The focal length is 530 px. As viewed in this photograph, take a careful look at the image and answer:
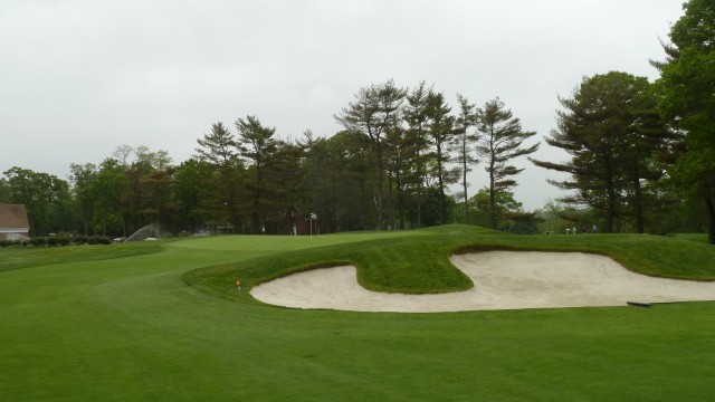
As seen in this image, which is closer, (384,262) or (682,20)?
(384,262)

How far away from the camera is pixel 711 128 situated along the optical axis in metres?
35.3

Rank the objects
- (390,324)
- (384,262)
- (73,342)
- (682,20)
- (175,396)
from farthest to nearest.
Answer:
(682,20)
(384,262)
(390,324)
(73,342)
(175,396)

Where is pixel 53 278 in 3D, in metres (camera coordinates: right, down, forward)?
(-12.68, 3.23, 22.02)

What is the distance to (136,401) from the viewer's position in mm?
5914

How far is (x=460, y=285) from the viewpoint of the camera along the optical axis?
18.9 m

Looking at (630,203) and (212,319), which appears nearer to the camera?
(212,319)

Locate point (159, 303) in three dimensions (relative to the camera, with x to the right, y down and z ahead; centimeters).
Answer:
(-558, 288, 1487)

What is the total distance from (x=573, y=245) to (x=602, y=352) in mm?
16981

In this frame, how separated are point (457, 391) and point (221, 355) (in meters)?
3.93

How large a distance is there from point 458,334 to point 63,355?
6.75 metres

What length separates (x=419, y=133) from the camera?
6366cm

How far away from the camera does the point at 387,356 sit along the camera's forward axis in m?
8.02

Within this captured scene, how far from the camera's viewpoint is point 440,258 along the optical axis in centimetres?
2130

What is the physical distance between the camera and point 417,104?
209 feet

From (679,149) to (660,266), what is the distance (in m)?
25.7

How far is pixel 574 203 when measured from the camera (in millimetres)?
54219

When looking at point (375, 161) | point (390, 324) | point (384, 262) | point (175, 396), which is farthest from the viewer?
point (375, 161)

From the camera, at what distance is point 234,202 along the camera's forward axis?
244 feet

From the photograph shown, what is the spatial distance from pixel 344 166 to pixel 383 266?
57317mm

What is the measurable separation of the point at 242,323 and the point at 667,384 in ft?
28.2

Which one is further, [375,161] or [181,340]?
[375,161]

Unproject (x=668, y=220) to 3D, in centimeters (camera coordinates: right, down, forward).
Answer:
(3955, 249, 6719)
